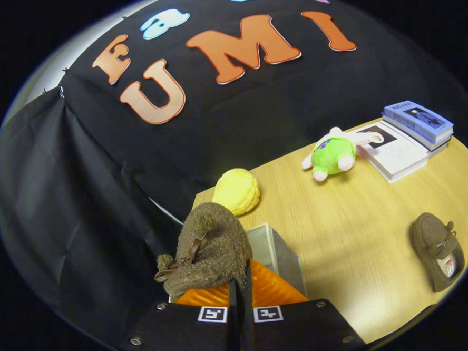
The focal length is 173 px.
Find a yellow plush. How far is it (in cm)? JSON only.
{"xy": [236, 191], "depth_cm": 48.3}
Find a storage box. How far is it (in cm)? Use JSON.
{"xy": [278, 253], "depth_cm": 20.9}
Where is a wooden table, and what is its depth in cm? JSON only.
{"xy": [352, 246], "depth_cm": 28.4}
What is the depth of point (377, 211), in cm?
29.6
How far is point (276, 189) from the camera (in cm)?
53.0
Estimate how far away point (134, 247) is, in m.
0.680
